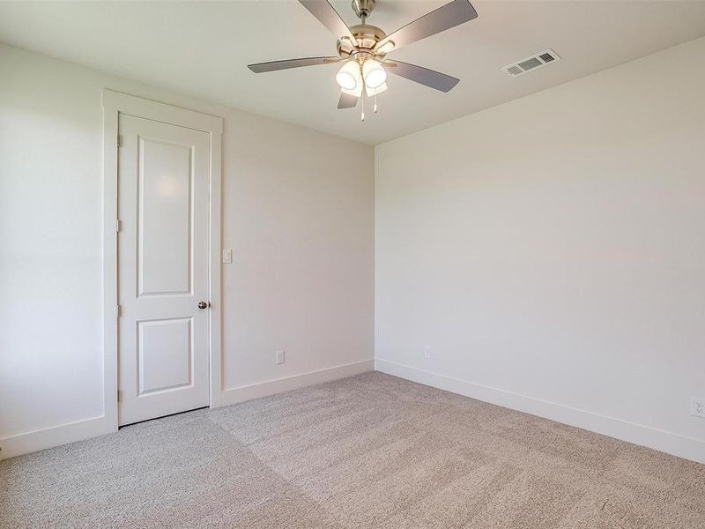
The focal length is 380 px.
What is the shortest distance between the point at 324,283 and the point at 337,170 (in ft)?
4.15

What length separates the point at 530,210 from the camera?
325 cm

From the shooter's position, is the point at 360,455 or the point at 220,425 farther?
the point at 220,425

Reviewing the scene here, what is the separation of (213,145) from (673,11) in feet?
10.8

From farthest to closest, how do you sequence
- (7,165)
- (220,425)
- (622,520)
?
(220,425)
(7,165)
(622,520)

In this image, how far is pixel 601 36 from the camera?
2.38 meters

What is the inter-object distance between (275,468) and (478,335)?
85.1 inches

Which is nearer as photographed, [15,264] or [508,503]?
[508,503]

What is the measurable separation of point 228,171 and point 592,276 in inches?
123

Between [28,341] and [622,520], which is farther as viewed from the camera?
[28,341]

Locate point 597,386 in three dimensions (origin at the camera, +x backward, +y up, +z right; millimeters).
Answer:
(-2865, -911, 1828)

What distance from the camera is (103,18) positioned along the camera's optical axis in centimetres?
223

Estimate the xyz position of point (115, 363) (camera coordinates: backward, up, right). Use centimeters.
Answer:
(-290, -74, -178)

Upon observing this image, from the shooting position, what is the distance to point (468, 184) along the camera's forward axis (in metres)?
3.70

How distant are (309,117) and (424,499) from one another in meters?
3.25

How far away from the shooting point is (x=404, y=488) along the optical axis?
214 cm

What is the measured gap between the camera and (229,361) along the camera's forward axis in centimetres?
349

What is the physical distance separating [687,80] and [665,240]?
1.03 m

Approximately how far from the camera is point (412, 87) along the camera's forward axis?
3.03m

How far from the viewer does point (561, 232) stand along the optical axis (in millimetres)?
3053

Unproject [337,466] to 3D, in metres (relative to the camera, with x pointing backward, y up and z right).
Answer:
(-2.38, -1.25, -0.09)

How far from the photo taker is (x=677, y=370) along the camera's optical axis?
8.25 ft

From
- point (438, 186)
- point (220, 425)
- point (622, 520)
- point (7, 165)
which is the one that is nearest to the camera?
point (622, 520)
